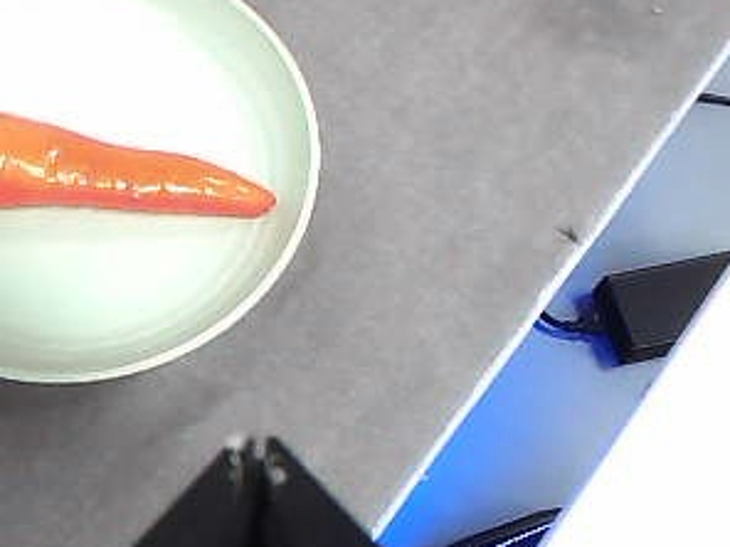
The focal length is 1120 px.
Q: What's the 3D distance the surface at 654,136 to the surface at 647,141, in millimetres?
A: 5 millimetres.
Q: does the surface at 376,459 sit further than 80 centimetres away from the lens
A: No.
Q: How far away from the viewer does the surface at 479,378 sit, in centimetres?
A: 45.3 centimetres.
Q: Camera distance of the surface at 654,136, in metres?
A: 0.505 metres.
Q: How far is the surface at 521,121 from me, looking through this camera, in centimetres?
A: 50.2 centimetres.
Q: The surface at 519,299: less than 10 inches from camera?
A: No.
